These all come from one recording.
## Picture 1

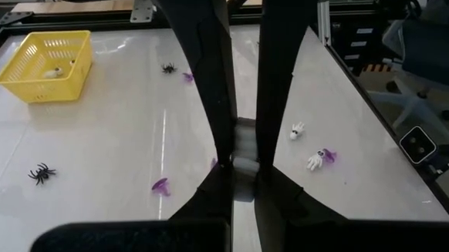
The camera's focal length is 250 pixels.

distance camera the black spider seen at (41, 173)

33.6 cm.

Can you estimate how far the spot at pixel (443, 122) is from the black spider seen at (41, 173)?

205.5 cm.

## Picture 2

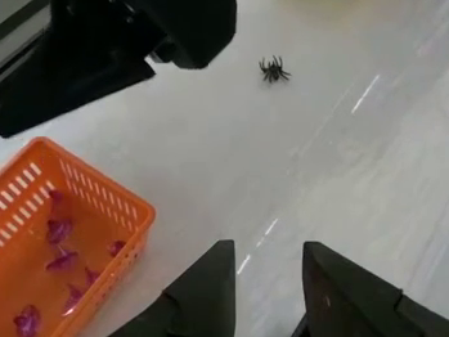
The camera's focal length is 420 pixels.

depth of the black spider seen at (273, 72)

41.1 cm.

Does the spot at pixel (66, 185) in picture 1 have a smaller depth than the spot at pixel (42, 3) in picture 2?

Yes.

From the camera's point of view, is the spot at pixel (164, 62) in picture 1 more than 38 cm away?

Yes.

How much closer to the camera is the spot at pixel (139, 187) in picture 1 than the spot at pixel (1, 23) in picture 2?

137.1 cm.

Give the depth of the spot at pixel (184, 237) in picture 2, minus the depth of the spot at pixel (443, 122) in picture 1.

-125.0 cm.

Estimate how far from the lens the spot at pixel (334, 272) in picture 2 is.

8.5 cm.

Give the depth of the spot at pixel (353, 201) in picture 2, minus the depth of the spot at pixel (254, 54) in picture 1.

-20.0 cm.

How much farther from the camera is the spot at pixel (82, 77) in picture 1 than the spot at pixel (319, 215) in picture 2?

11.6 cm.

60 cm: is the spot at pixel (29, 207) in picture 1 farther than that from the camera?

No.

